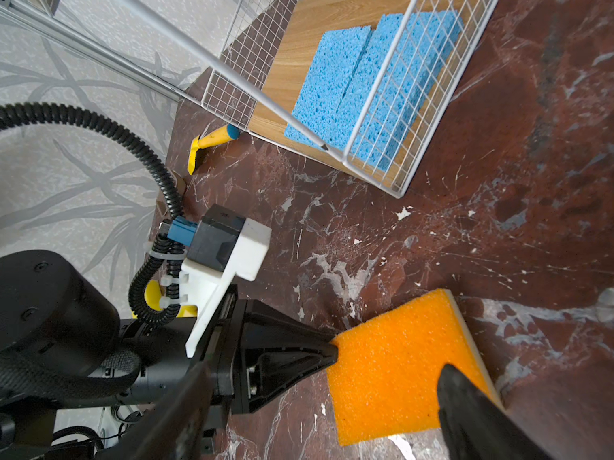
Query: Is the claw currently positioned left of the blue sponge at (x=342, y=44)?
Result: yep
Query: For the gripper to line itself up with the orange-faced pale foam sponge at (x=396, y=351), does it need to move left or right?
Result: right
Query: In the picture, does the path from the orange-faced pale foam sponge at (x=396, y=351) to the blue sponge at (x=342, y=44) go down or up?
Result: up
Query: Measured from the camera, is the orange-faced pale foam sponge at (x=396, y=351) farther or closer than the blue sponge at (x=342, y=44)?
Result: closer
